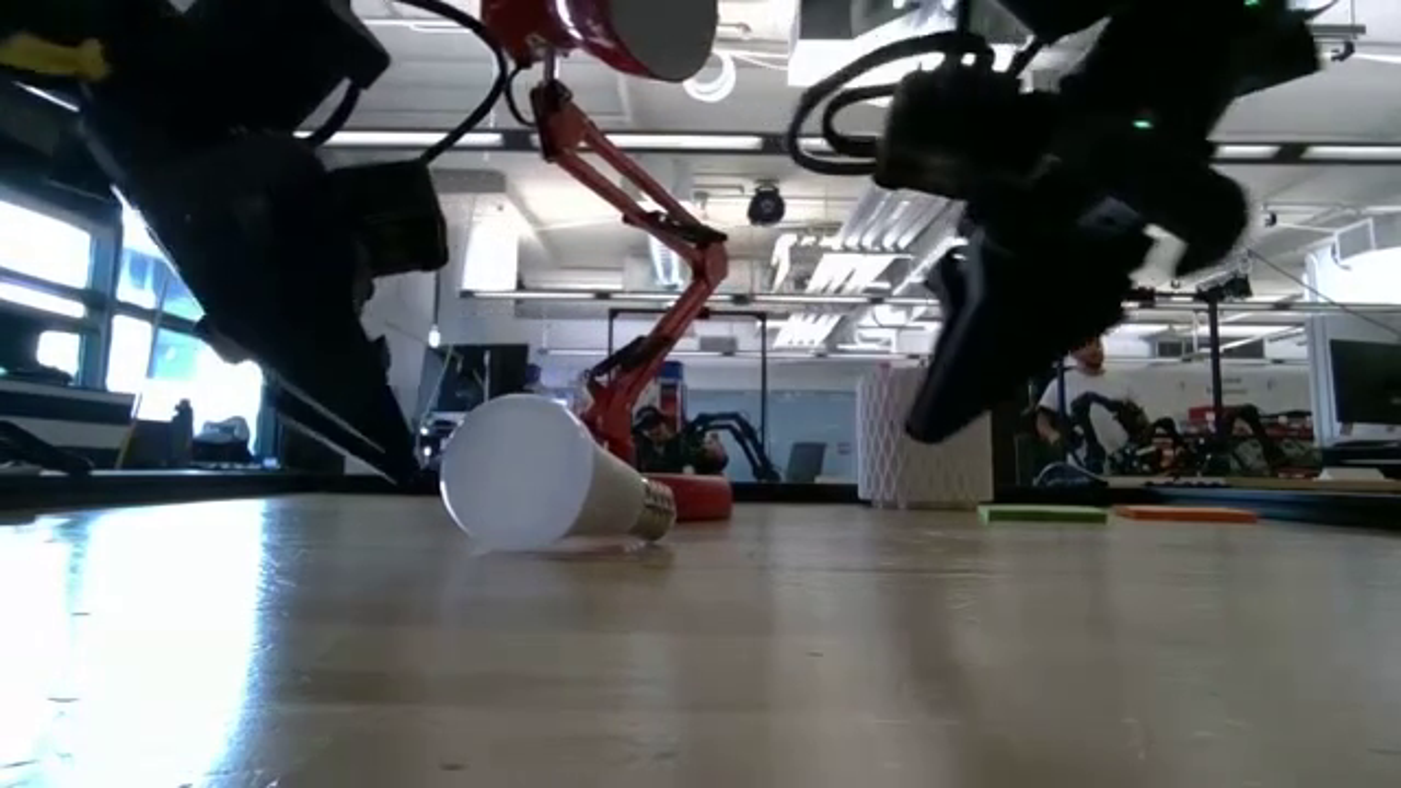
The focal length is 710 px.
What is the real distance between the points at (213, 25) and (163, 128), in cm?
4.7
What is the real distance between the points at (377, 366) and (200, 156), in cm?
8.9
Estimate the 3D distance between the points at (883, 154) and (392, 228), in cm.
21.8
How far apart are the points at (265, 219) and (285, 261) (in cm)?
1.7
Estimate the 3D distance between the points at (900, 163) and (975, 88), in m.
0.048
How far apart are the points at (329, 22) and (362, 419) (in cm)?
17.0
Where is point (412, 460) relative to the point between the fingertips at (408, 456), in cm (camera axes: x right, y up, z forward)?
-0.5, -0.3, 1.7
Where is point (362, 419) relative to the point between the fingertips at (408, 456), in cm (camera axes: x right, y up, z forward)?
-0.8, 1.6, -2.4
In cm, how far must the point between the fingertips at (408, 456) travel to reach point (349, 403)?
3.5
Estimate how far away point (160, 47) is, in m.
0.317
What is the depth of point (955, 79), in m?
0.249
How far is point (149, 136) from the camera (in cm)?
29.6
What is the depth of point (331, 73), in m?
0.316
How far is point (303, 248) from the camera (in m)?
0.265
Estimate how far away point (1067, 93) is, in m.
0.264
